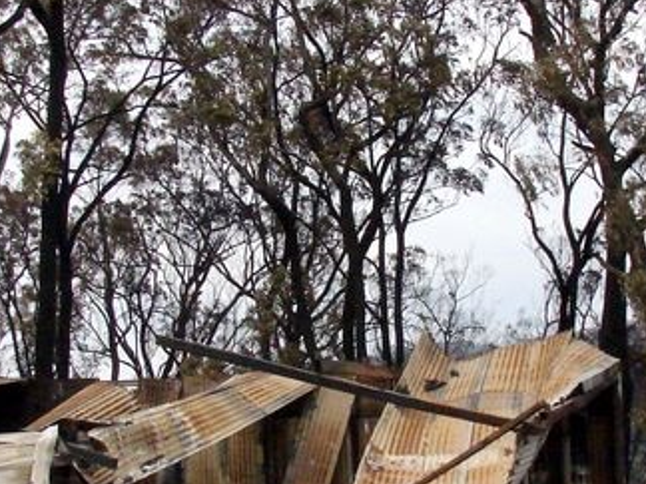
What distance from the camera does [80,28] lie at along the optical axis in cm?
3212

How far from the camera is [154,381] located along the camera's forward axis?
65.4 ft

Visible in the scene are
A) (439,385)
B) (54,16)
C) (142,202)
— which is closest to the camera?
(439,385)

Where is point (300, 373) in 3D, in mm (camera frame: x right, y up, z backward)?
(-191, -1116, -12992)

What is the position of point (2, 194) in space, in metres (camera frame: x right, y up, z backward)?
(-8.58, 1.30, -41.34)

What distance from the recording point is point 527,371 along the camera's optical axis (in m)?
16.5

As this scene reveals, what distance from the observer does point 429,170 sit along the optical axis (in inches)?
1340

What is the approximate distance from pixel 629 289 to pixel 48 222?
10827mm

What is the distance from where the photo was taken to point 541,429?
14.7m

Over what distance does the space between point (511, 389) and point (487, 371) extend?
2.44ft

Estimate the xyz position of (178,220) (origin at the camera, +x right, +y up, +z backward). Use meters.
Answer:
(-3.93, 0.61, -41.72)

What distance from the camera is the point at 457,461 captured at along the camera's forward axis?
13595 millimetres

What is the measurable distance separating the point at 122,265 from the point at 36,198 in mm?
17403

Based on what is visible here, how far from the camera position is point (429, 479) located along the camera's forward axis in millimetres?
13821

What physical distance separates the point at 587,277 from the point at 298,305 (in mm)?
9338

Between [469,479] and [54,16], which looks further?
[54,16]

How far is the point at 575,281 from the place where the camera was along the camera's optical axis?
109ft

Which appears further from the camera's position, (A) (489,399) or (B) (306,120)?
(B) (306,120)

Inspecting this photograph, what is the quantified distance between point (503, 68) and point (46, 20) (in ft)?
32.8

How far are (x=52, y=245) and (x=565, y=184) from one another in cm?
1160

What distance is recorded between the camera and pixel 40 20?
88.7 feet

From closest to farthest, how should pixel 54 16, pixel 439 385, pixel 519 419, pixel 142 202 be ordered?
1. pixel 519 419
2. pixel 439 385
3. pixel 54 16
4. pixel 142 202

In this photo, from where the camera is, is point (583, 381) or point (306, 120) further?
point (306, 120)
